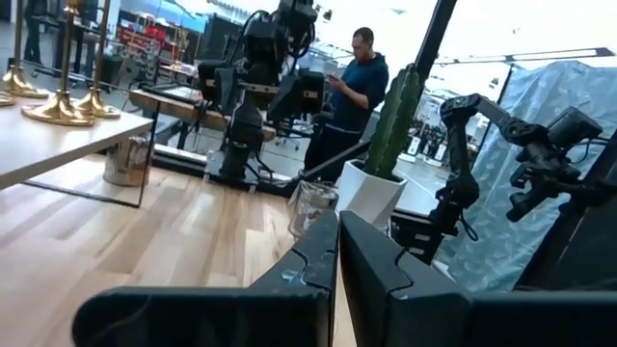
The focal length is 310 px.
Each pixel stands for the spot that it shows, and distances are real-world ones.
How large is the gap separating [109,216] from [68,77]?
0.204 m

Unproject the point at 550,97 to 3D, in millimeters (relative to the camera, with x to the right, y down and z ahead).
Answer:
(1725, -566, 2217)

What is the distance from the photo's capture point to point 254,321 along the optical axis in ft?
0.115

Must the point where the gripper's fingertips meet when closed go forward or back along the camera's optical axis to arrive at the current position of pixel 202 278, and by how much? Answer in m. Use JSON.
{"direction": "forward", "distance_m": 0.296}

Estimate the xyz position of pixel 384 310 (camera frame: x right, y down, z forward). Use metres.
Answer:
(0.015, 0.027, 0.063)

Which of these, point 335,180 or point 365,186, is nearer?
point 365,186

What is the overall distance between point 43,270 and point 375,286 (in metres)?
0.414

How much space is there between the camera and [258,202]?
701 mm

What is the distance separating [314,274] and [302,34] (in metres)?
0.501

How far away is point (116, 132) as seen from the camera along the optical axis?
0.379m

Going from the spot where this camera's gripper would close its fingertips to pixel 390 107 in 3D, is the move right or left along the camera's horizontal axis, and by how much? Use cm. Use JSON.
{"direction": "right", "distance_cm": 15.9}

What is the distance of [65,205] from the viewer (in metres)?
0.461

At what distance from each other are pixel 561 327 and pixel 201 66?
512 millimetres

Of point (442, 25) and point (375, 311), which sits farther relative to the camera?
point (442, 25)

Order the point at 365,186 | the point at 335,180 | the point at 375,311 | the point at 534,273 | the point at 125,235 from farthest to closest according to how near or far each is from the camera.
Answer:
the point at 534,273, the point at 335,180, the point at 365,186, the point at 125,235, the point at 375,311

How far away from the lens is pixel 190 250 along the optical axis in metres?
0.455

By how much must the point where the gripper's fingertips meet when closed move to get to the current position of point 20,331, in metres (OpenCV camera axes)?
(-0.261, 0.114, 0.159)

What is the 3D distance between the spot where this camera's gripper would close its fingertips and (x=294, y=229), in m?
0.504

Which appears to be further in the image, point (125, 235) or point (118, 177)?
point (118, 177)

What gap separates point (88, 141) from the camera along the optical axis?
0.324 m

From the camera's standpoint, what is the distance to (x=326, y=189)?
61.2 cm

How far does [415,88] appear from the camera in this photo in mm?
654

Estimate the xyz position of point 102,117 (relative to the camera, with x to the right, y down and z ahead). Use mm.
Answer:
(-281, -80, 418)

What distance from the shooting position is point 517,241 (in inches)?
83.00

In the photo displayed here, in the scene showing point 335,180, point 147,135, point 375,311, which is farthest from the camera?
point 335,180

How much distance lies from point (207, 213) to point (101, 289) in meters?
0.253

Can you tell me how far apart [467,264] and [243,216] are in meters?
2.342
